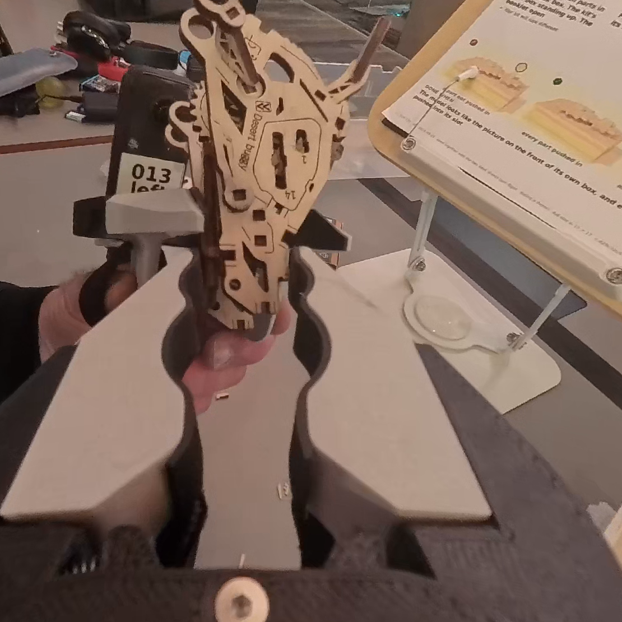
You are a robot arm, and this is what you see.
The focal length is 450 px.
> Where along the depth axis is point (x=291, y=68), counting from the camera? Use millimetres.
Roughly 135 mm.
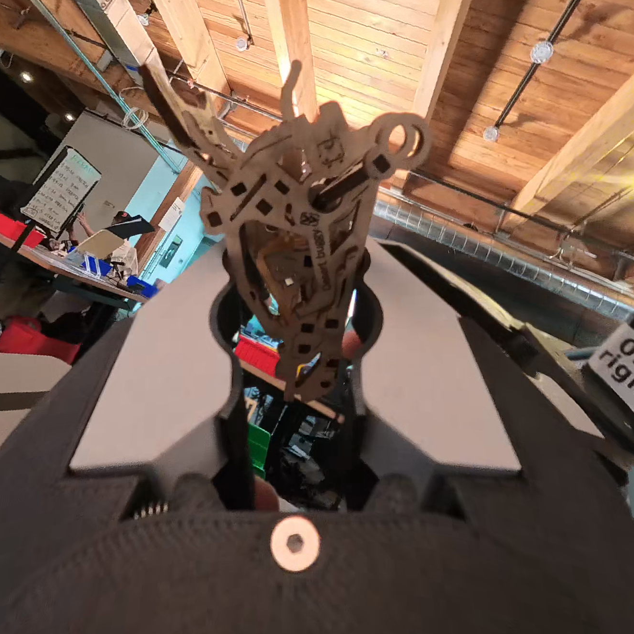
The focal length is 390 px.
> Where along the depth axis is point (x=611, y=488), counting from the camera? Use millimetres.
Roughly 65 mm.
